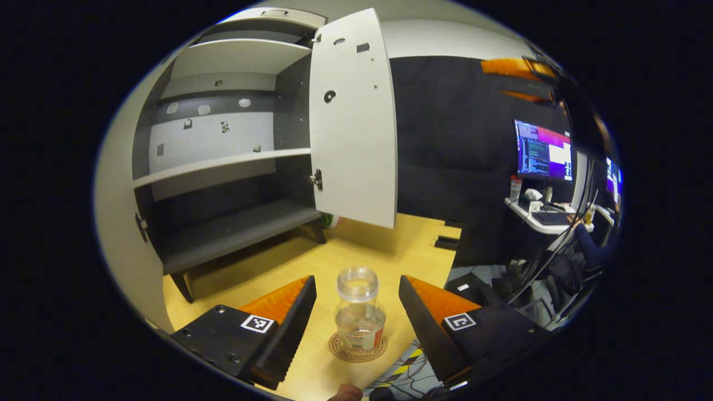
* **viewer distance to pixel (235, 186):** 0.513 m
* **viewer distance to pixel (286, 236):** 0.596 m
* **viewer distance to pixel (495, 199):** 0.997 m
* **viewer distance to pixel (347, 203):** 0.424 m
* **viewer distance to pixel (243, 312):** 0.067 m
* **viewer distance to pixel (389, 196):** 0.345 m
